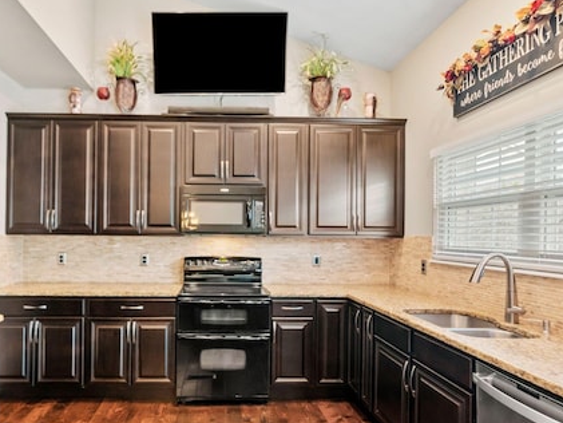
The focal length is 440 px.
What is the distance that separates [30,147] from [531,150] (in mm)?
3628

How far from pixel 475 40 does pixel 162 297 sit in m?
2.87

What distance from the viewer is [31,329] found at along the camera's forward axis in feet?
10.4

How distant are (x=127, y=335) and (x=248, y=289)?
42.0 inches

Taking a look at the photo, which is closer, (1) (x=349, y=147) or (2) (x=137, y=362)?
(2) (x=137, y=362)

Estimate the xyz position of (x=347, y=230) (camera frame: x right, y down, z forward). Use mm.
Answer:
(566, 178, 3991)

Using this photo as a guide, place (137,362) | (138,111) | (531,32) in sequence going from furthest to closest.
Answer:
(138,111)
(137,362)
(531,32)

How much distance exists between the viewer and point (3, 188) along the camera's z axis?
341 cm

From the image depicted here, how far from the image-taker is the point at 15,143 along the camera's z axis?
11.4 ft

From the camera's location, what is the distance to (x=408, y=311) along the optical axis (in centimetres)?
296

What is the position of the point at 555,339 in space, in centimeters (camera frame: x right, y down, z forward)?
(131, 62, 228)

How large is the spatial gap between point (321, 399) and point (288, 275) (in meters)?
1.14

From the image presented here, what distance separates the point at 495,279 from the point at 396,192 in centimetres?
139

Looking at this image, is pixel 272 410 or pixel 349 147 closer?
pixel 272 410

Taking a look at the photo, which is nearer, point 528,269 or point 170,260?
point 528,269

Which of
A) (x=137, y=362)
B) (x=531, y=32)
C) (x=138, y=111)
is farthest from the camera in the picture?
(x=138, y=111)

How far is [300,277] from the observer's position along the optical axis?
4.20m

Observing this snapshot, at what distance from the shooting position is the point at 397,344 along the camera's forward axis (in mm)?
2727

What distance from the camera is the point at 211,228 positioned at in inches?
146

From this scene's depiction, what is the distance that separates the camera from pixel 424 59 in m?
3.77

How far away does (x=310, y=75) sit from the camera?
4089mm

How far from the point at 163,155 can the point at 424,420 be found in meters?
2.71

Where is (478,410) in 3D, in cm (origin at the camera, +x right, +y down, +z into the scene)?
(82, 85, 195)
